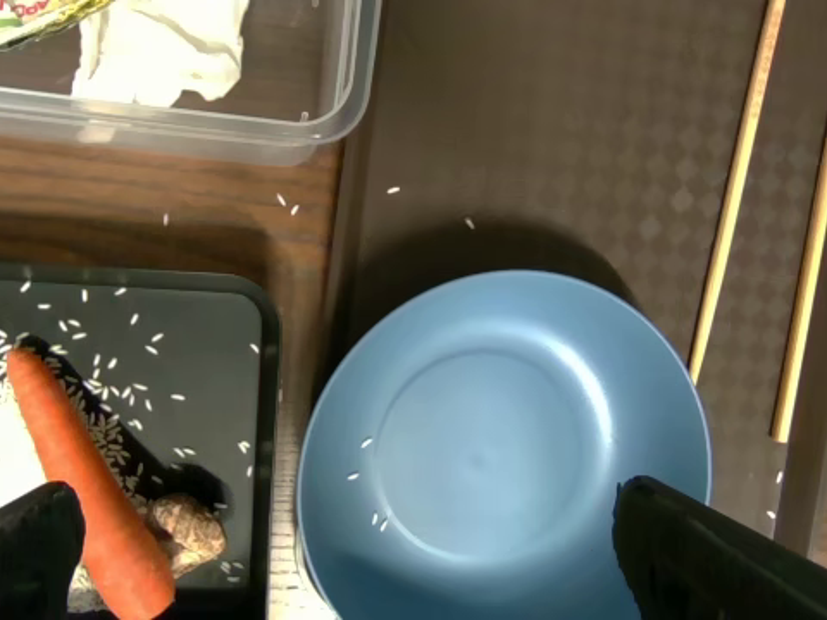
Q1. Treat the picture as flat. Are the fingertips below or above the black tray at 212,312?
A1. The fingertips appear below the black tray at 212,312 in the picture.

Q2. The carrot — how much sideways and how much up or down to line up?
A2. Getting the TCP in line with the carrot takes 9.7 cm left and 13.1 cm down.

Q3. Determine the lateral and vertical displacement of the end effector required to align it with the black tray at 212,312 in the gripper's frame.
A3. The in-plane displacement from the gripper axis to the black tray at 212,312 amounts to 6.9 cm left and 5.4 cm down.

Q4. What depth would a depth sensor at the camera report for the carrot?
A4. Judging by eye, the carrot is 24.2 cm from the camera.

